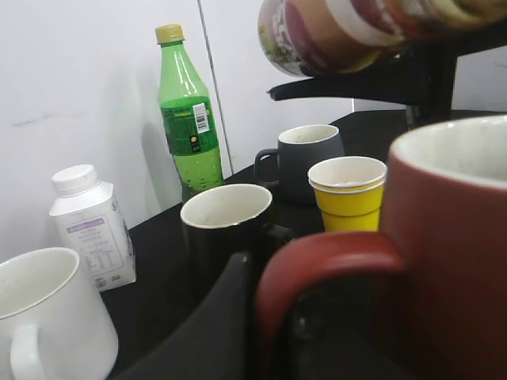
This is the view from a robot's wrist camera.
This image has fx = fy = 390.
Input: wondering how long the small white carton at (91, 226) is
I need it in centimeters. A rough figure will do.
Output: I make the small white carton at (91, 226) about 12 cm.
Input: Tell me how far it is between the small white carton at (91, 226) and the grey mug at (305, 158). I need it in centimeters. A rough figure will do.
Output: Best guess: 24 cm.
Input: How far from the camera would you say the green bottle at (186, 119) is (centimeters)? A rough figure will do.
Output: Close to 44 cm.
